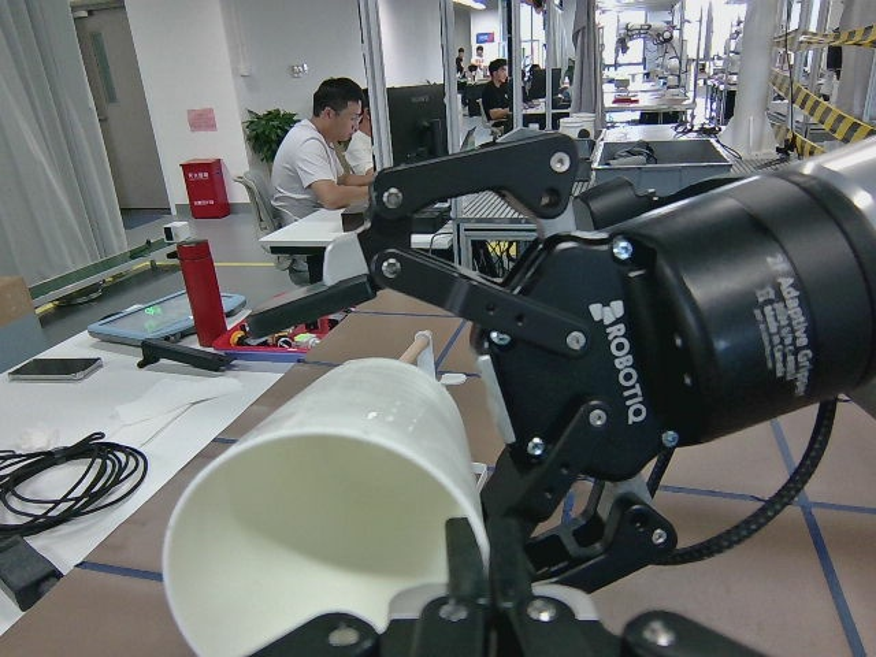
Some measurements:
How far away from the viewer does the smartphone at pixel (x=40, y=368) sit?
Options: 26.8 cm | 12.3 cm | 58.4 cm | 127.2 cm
127.2 cm
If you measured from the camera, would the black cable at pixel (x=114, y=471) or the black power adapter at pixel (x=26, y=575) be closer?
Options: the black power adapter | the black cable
the black power adapter
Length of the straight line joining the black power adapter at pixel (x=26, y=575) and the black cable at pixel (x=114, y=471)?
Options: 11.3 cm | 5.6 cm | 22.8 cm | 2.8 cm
22.8 cm
